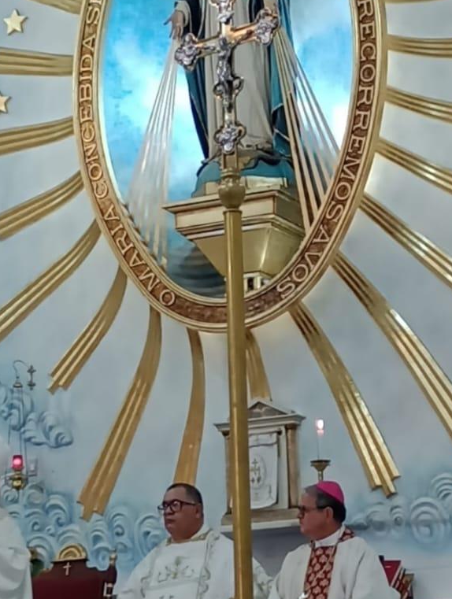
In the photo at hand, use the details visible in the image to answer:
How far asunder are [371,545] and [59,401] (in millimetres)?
2021

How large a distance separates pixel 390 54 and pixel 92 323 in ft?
7.19

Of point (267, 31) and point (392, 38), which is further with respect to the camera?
point (392, 38)

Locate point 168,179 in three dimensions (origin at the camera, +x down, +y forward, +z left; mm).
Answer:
(-650, 8949, 314)

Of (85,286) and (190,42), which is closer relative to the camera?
(190,42)

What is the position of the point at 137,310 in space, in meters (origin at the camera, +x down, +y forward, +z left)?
(0.06, 8.96, 0.48)

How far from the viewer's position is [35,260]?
932 centimetres

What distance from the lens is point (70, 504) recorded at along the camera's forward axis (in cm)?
891

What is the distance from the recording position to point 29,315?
9.24 meters

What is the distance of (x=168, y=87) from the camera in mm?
9111

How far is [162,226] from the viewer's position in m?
8.88

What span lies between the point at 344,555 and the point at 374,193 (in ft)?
6.84

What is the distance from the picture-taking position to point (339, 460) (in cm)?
819

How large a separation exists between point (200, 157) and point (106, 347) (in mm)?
1151

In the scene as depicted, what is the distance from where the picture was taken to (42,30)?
955cm

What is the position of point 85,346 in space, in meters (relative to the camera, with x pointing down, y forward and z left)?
(0.26, 9.05, 0.77)

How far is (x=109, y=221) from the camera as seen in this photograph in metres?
9.01

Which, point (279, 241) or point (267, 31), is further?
point (279, 241)

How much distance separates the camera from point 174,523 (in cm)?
775

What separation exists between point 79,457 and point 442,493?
211cm

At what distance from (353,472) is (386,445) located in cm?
22
